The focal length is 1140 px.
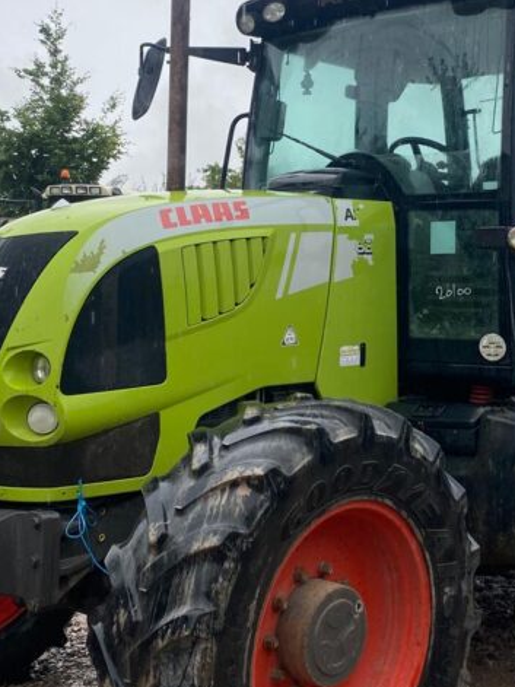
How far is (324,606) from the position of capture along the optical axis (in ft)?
9.93

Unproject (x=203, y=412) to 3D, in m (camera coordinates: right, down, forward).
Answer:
(-0.16, 0.20, 3.43)

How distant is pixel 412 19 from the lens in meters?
4.12

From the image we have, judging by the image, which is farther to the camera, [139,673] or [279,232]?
[279,232]

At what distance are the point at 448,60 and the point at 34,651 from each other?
2.59 metres

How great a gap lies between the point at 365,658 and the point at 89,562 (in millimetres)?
828

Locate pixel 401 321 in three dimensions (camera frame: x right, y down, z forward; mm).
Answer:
(518, -80, 4077)

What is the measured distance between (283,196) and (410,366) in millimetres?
822

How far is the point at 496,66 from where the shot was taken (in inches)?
155

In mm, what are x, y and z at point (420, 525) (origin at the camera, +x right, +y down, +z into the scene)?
(460, 511, 3217)

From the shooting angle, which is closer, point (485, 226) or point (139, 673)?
point (139, 673)

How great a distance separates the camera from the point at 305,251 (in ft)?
12.0

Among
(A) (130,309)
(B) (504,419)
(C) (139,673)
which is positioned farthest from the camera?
(B) (504,419)

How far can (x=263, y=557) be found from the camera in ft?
9.22

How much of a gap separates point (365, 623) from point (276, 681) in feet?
0.94

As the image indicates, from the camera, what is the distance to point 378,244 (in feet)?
13.0

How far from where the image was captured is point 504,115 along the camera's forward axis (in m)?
3.90

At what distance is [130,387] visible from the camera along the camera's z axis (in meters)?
3.24

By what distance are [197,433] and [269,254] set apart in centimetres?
65

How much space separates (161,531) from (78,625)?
2.40 meters

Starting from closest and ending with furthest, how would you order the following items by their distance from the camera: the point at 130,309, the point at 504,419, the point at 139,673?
the point at 139,673 → the point at 130,309 → the point at 504,419

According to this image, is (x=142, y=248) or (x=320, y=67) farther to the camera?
(x=320, y=67)

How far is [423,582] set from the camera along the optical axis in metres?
3.25
